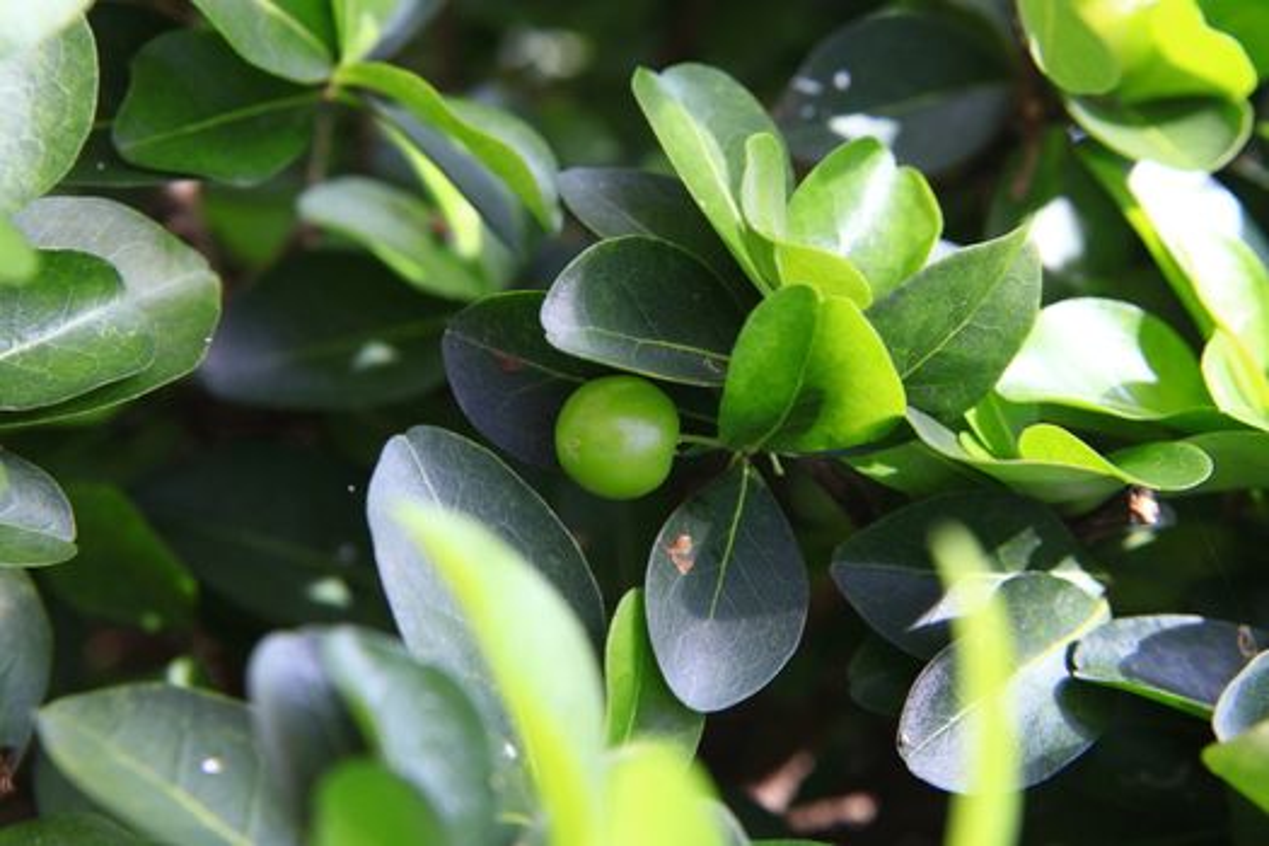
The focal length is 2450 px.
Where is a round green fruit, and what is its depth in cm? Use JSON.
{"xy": [617, 436], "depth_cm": 34.9}
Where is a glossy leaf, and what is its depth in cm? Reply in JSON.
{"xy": [914, 581], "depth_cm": 36.0}
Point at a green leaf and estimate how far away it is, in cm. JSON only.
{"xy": [477, 499], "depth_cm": 34.1}
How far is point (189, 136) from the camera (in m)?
0.40
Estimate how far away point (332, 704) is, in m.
0.30
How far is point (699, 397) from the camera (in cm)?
36.8
